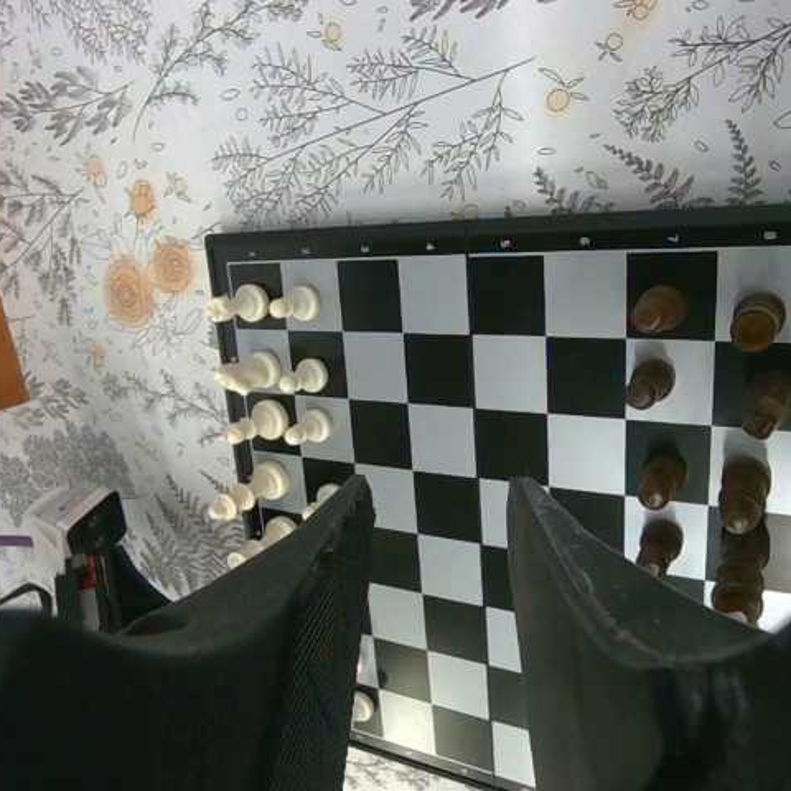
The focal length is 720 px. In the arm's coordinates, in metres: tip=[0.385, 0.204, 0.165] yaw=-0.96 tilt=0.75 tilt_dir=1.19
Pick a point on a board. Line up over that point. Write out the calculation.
Board: at (475, 338)
Going straight down, the gripper lands at: (615, 362)
Gap right in the image ~ -0.059 m
Gap up in the image ~ 0.005 m
Image right, in the arm's axes = (cos(yaw), sin(yaw)) = (cos(-0.96), sin(-0.96)) = (0.574, -0.819)
Image up, in the arm's axes = (-sin(yaw), cos(yaw)) = (0.819, 0.574)
Move = gap right * image right + gap up * image up = -0.059 * (0.574, -0.819) + 0.005 * (0.819, 0.574) = (-0.030, 0.051) m
New position = tip + move = (0.385, 0.204) + (-0.030, 0.051) = (0.355, 0.255) m
Length of the move = sqrt((-0.030)**2 + 0.051**2) = 0.059 m
Lined up before moving (within 0.02 m)? 0.059 >= 0.02, so no
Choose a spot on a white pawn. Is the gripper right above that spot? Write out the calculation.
White pawn: at (305, 379)
Going straight down, the gripper lands at: (615, 362)
Gap right in the image ~ -0.140 m
Gap up in the image ~ -0.019 m
Image right, in the arm's axes = (cos(yaw), sin(yaw)) = (cos(-0.96), sin(-0.96)) = (0.574, -0.819)
Image up, in the arm's axes = (-sin(yaw), cos(yaw)) = (0.819, 0.574)
Move = gap right * image right + gap up * image up = -0.140 * (0.574, -0.819) + (-0.019) * (0.819, 0.574) = (-0.096, 0.104) m
New position = tip + move = (0.385, 0.204) + (-0.096, 0.104) = (0.289, 0.308) m
Length of the move = sqrt((-0.096)**2 + 0.104**2) = 0.142 m
Lined up (within 0.02 m)? 0.142 >= 0.02, so no
